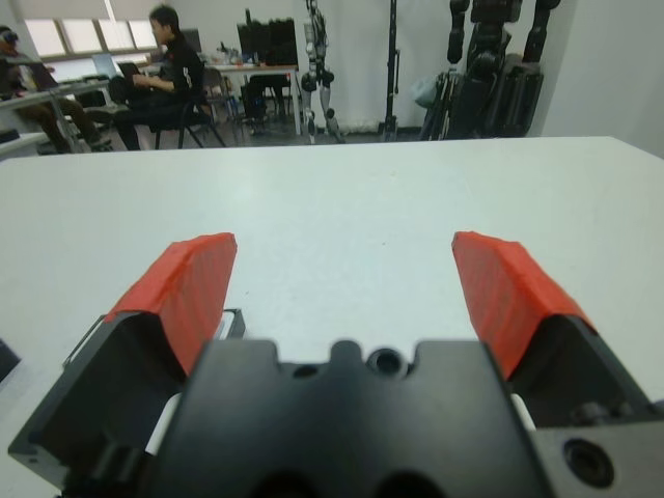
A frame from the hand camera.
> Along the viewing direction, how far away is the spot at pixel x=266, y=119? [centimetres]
About 351.5 centimetres
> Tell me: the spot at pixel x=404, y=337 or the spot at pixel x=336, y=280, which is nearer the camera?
The spot at pixel x=404, y=337
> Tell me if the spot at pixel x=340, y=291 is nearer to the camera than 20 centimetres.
No
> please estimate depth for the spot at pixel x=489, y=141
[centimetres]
About 63.4 centimetres
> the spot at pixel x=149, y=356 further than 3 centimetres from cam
Yes
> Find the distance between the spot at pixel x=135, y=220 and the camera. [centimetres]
About 39.9 centimetres
